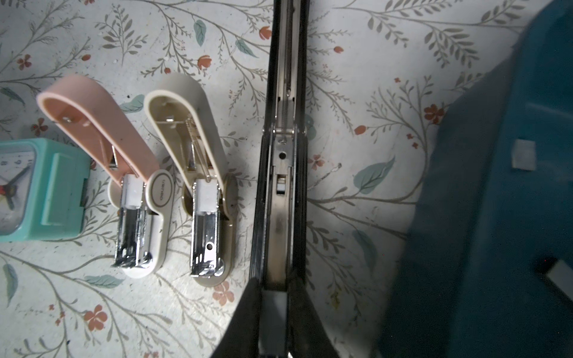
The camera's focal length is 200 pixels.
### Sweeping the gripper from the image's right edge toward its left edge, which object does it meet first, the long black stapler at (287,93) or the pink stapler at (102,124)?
the long black stapler

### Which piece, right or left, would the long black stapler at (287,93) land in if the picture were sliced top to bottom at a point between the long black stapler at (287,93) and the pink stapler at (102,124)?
right

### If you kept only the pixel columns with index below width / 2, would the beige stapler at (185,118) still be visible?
yes

